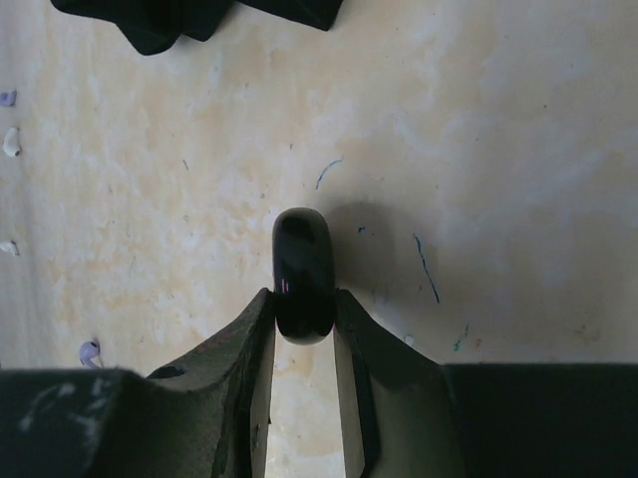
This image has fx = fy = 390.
**How much distance separates the camera from the spot at pixel 141,328?**
11.2 in

**Looking at this photo, what's the depth of the spot at pixel 347,238?**
6.1 in

**Estimate how far from the lens the spot at pixel 471,341 is.**
5.0 in

**Looking at this photo, what's the depth of the spot at pixel 255,339?**
3.8 in

